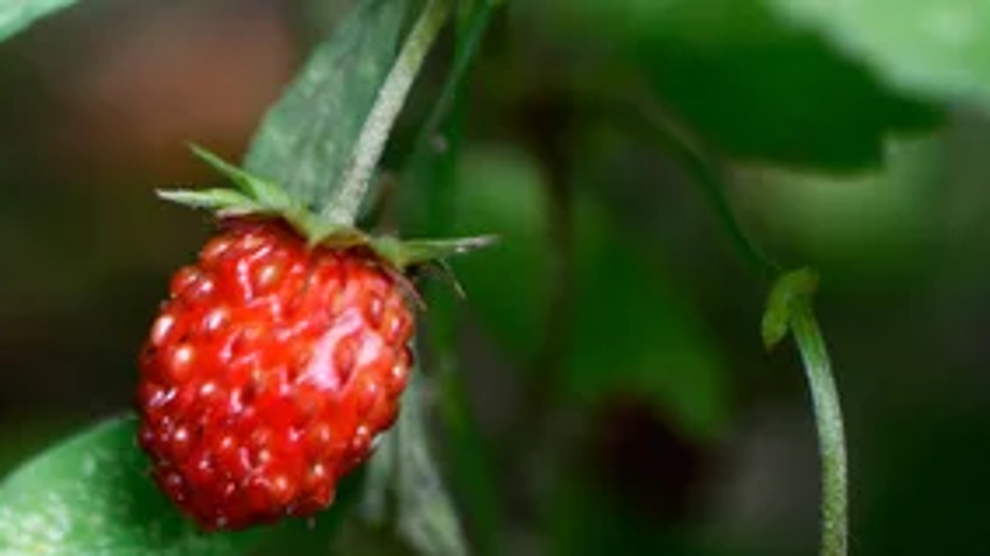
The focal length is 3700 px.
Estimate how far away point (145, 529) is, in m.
0.138
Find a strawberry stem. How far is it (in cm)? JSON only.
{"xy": [830, 477], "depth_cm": 13.5}
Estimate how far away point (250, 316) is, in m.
0.132
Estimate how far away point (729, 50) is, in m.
0.172
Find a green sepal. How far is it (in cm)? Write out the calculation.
Location: (313, 222)
Edge pixels: (159, 190), (488, 246)
Apparent size = sqrt((488 - 159)**2 + (246 - 190)**2) = 334 px
True size ~ 1.2 cm
Distance from the camera = focal length * true size / apparent size = 3700 * 1.2 / 334 = 13.3 cm
